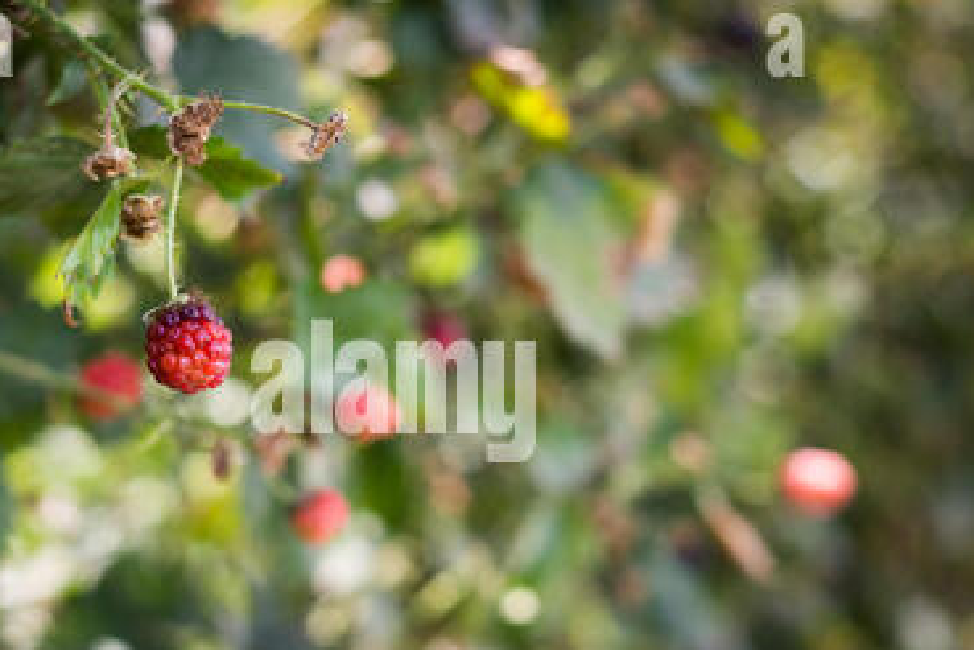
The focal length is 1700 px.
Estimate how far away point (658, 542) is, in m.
0.64
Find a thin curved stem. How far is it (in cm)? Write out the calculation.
Location: (172, 225)
Edges: (170, 297), (178, 157)
Apparent size = sqrt((178 - 170)^2 + (297 - 157)^2) = 140 px
True size ≈ 2.5 cm
Distance = focal length * true size / apparent size = 1700 * 2.5 / 140 = 30.4 cm
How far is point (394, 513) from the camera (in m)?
0.54
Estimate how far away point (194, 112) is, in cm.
30.7
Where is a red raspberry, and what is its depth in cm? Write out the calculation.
Location: (188, 347)
Edges: (175, 302), (201, 389)
Apparent size = sqrt((201 - 175)^2 + (389 - 302)^2) = 91 px
True size ≈ 1.7 cm
Distance = focal length * true size / apparent size = 1700 * 1.7 / 91 = 31.8 cm
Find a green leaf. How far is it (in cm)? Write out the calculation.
Location: (574, 254)
Edges: (550, 165), (605, 358)
Apparent size = sqrt((605 - 550)^2 + (358 - 165)^2) = 201 px
True size ≈ 6.2 cm
Distance = focal length * true size / apparent size = 1700 * 6.2 / 201 = 52.4 cm
